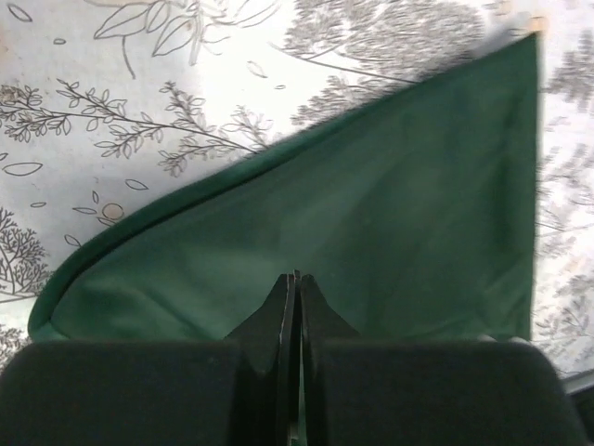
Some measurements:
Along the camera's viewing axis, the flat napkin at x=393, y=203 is 7.9 in out.
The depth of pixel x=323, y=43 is 5.9 in.
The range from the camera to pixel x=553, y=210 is 10.3 in.
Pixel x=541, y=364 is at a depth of 1.3 in.
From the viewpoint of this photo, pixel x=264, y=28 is 5.6 in away.
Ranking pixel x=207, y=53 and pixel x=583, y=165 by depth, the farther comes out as pixel x=583, y=165.
